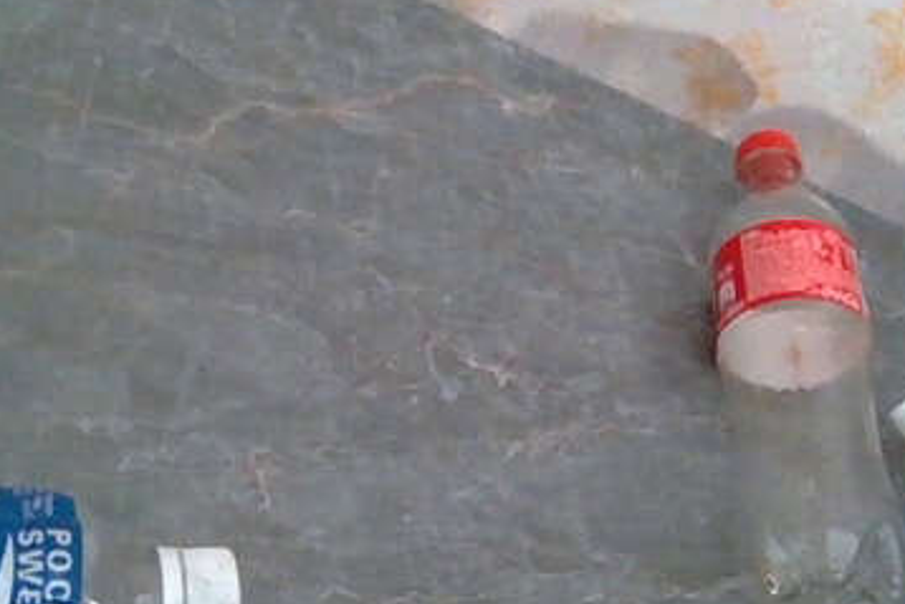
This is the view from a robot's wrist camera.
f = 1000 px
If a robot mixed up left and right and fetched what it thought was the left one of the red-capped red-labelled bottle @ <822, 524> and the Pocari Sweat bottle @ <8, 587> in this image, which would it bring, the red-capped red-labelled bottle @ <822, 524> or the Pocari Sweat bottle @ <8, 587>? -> the red-capped red-labelled bottle
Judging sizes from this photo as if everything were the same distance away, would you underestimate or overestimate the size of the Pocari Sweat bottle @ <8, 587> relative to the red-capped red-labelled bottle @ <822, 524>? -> overestimate
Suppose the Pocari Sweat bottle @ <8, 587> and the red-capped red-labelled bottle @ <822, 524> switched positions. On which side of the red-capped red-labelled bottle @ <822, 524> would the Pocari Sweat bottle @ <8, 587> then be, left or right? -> right
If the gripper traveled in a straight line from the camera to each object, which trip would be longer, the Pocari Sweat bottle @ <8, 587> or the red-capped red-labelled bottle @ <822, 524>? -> the red-capped red-labelled bottle
